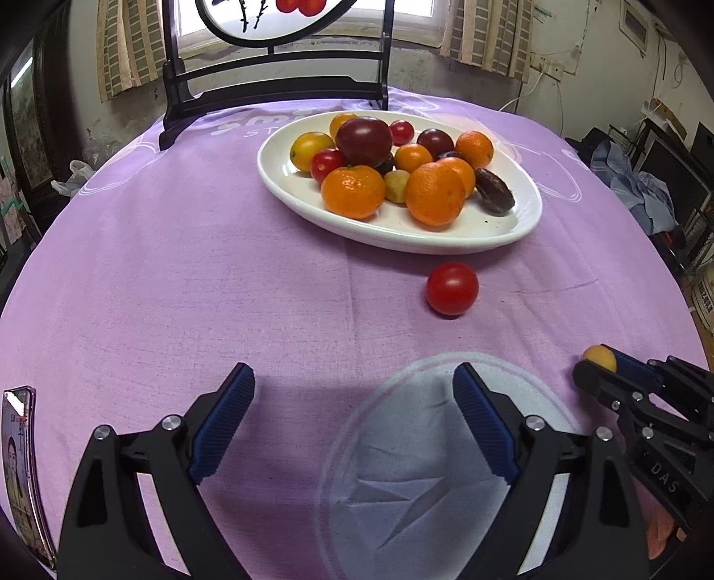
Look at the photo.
> Can I get the width of the red tomato at (x=452, y=289)?
2.9 cm
> Report the depth value at the white oval plate at (x=513, y=232).
14.8 cm
> Estimate how far the white oval plate at (x=513, y=232) lies from the red tomato at (x=452, y=289) in the physical scene.
6.2 cm
> Give the depth of the red tomato at (x=452, y=289) relative to the camera.
13.8 cm
